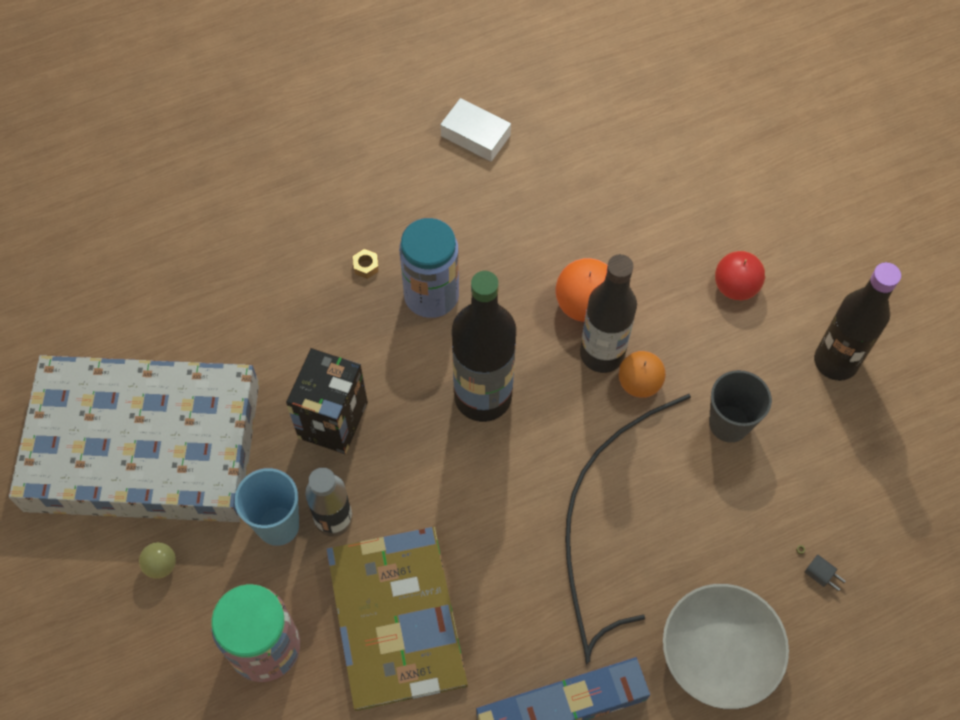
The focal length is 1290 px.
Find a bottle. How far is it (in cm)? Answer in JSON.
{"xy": [857, 325], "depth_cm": 155.1}
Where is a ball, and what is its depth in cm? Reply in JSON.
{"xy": [157, 560], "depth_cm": 152.9}
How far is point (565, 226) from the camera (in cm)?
177.8
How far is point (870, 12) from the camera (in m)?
1.943
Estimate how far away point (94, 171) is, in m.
1.814
